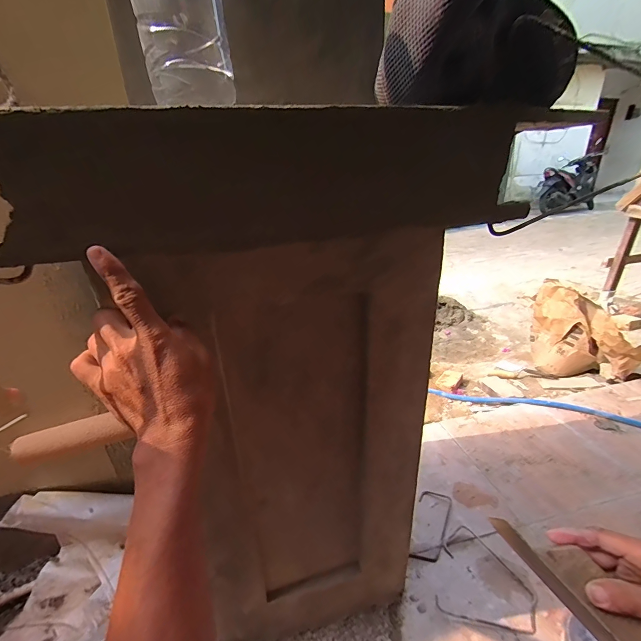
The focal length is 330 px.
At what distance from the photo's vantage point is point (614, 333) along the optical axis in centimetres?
122.5

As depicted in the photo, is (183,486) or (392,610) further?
(392,610)

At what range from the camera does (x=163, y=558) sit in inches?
8.56

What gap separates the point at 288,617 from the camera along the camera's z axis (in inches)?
22.73

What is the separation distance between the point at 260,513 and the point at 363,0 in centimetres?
62.4

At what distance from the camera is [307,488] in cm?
49.1

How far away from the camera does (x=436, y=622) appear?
62.1 cm

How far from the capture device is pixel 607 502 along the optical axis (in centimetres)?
81.8

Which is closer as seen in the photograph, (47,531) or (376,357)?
(376,357)

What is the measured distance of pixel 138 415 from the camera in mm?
261

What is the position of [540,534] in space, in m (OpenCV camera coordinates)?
(0.513, 0.498, 0.773)

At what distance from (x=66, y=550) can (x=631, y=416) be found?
5.133 feet

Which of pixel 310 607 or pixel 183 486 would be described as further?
pixel 310 607

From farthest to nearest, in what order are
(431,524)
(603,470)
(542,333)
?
(542,333) > (603,470) > (431,524)

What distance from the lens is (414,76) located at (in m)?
0.280

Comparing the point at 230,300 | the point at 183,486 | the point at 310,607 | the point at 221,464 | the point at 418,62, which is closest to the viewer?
the point at 183,486

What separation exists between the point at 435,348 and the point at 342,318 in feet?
5.538

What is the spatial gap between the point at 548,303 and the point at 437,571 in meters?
1.182

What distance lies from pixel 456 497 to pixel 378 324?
0.693 meters

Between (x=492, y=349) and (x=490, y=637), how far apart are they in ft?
4.812

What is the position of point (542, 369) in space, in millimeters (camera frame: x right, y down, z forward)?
(944, 208, 1413)

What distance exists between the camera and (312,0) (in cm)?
31.8

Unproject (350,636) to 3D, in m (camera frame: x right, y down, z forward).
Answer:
(0.054, 0.570, 0.599)
